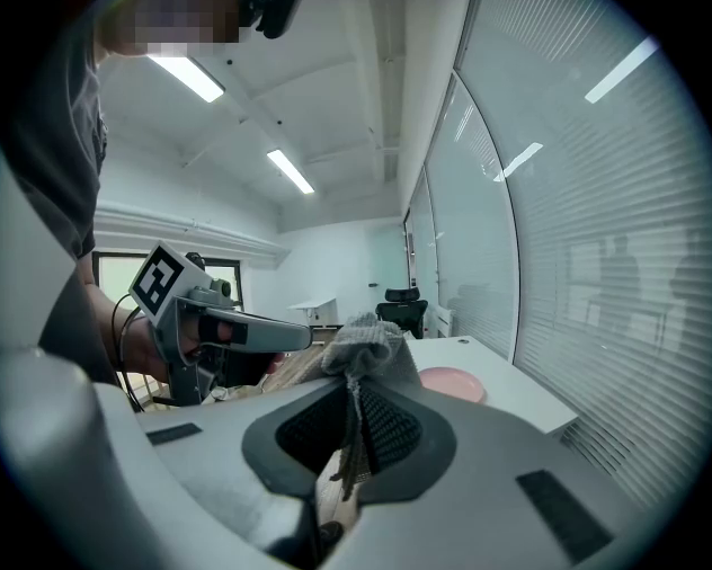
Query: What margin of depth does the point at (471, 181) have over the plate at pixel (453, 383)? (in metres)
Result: About 0.29 metres.
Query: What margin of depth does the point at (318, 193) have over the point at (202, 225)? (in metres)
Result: About 1.80 metres.
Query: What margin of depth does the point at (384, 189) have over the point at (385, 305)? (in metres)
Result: About 1.72 metres.
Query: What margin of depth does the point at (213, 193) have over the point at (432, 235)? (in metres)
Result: About 0.40 metres.
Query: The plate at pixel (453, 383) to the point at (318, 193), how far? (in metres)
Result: About 4.05 metres.
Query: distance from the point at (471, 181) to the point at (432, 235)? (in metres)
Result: About 0.92 metres.
